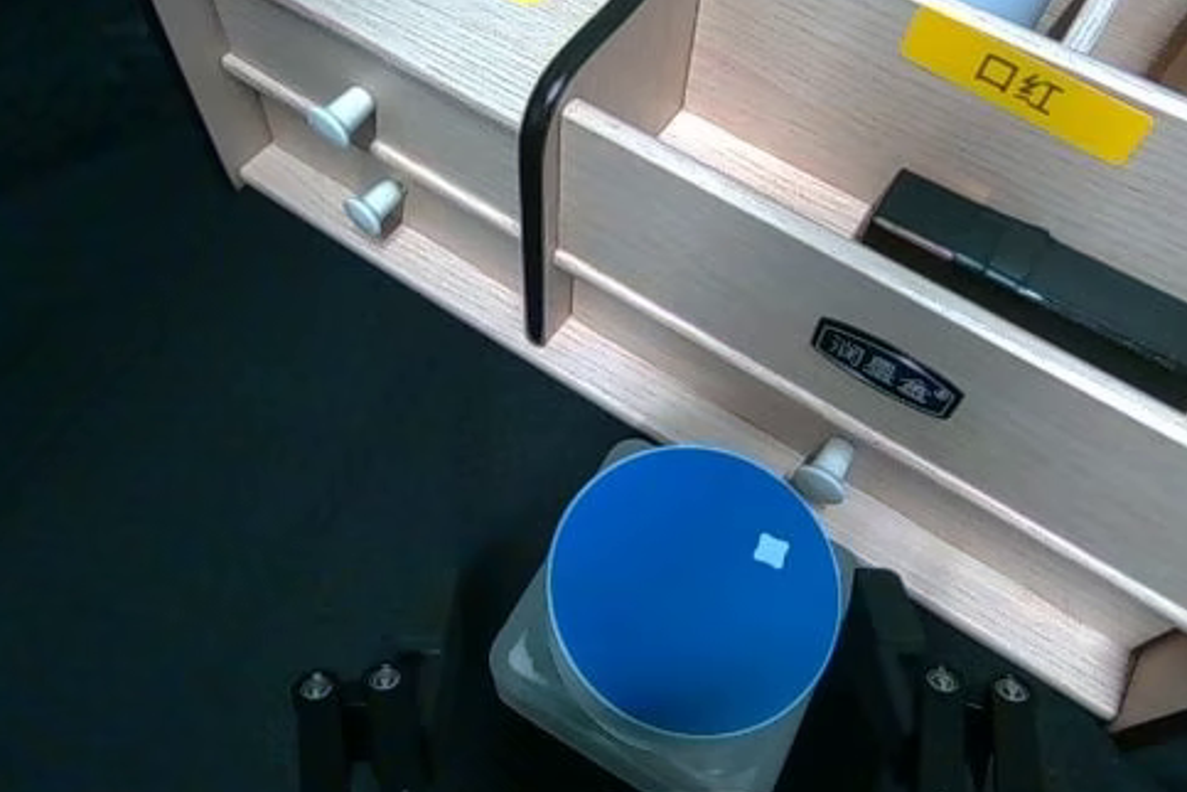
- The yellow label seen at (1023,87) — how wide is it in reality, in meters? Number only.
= 0.012
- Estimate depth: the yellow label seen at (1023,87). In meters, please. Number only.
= 0.192
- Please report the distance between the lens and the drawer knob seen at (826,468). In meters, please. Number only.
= 0.221
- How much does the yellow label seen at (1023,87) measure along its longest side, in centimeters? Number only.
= 5.1
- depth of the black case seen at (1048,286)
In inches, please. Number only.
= 8.0
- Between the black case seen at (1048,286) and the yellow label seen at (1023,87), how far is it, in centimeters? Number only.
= 4.3
